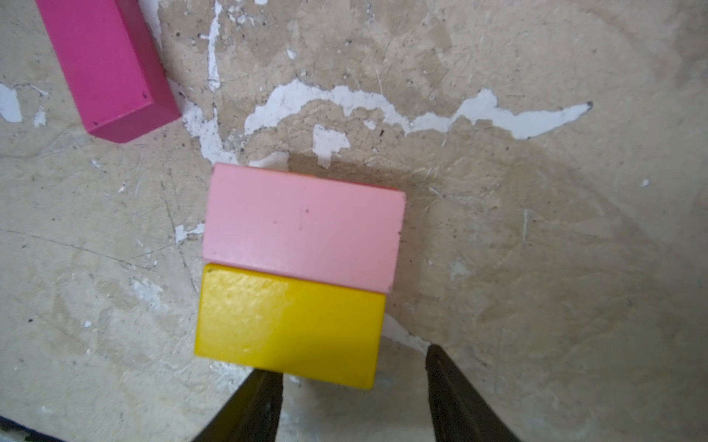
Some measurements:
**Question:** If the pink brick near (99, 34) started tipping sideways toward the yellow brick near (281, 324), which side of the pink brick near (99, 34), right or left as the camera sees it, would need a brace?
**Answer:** Right.

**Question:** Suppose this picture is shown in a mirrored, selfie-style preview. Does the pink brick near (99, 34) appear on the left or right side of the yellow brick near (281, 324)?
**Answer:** Right.

